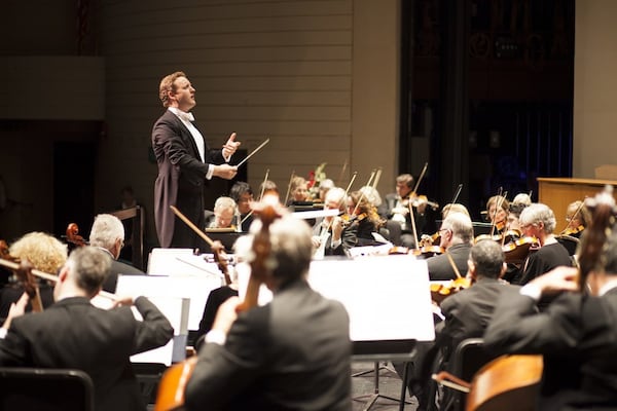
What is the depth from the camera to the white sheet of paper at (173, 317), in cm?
636.2
